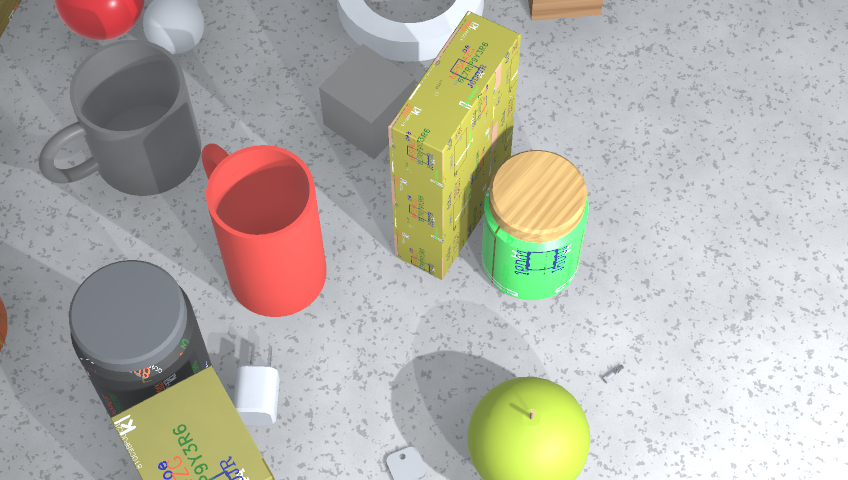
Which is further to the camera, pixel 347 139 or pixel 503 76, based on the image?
pixel 347 139

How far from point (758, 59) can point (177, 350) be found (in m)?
0.485

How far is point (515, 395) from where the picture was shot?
2.891 ft

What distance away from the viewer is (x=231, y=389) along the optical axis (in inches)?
37.61

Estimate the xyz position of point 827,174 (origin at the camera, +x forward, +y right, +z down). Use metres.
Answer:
(1.028, 0.281, -0.046)

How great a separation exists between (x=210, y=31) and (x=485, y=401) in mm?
375

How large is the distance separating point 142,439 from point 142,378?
35mm

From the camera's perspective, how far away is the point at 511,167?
0.922 m

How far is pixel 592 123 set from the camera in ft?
3.441

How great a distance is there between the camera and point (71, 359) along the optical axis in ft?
3.170

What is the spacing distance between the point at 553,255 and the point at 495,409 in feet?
0.356

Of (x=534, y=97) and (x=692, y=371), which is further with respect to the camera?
(x=534, y=97)

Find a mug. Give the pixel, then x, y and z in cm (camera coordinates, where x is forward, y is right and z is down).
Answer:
(129, 102), at (104.6, -20.9, -9.7)

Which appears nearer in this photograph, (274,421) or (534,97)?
(274,421)

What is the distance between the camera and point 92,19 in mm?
1044

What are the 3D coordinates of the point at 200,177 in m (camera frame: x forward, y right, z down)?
(1.031, -0.156, -0.044)

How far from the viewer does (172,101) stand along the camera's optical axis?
104.2cm

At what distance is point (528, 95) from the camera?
106.1 cm
